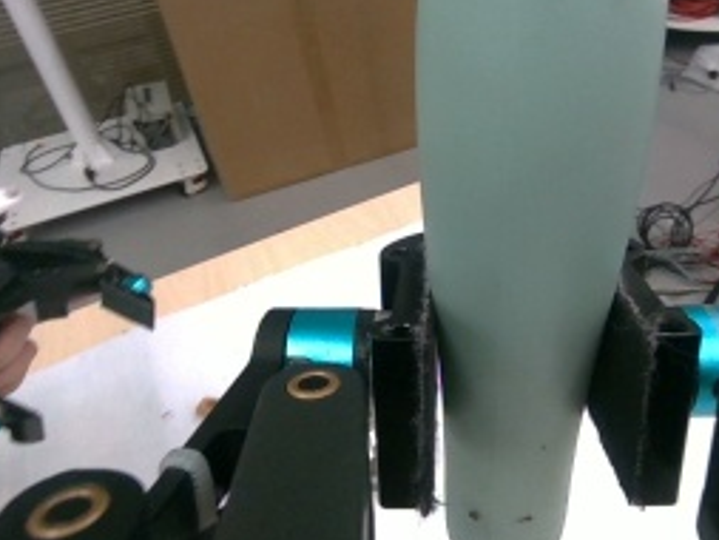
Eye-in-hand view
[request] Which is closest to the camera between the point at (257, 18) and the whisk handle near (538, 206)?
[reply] The whisk handle near (538, 206) is nearer.
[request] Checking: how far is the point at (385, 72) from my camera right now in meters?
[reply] Roughly 2.01 metres from the viewpoint.
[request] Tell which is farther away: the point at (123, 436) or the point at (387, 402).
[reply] The point at (123, 436) is the farther one.
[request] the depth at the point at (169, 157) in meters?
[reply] Close to 2.20 metres.
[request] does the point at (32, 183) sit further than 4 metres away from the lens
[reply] No.
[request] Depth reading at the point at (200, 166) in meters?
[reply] Roughly 2.12 metres from the viewpoint.
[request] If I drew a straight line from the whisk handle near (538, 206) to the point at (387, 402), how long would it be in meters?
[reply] They're about 0.03 metres apart.
